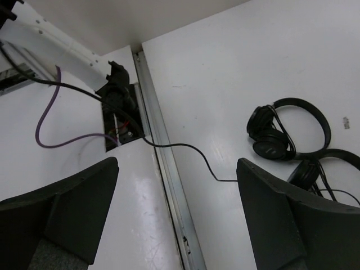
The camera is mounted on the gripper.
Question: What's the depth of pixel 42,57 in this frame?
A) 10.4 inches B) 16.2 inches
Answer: B

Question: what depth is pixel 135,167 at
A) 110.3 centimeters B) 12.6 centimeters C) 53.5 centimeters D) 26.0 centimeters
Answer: C

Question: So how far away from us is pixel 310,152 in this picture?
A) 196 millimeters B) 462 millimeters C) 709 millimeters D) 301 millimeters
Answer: B

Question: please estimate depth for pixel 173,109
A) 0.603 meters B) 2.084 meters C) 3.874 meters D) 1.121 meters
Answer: A

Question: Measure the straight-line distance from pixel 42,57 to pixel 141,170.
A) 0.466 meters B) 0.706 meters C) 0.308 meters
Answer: C

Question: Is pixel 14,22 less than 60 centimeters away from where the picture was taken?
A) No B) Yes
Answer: B

